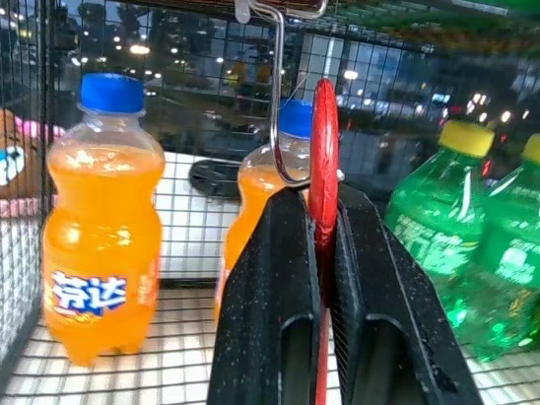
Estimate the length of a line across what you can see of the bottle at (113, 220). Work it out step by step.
Physical size ≈ 5.9 cm
Edges: (48, 218), (160, 222)
Size in the image = √((160 - 48)² + (222 - 218)²) = 112 px
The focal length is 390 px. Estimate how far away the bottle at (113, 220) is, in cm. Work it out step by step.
Depth = focal length × physical size / size in the image = 390 × 5.9 / 112 = 20.5 cm
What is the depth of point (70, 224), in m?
0.20
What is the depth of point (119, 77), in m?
0.20
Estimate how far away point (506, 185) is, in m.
0.27
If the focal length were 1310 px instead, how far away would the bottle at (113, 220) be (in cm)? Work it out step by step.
Depth = focal length × physical size / size in the image = 1310 × 5.9 / 112 = 69.0 cm
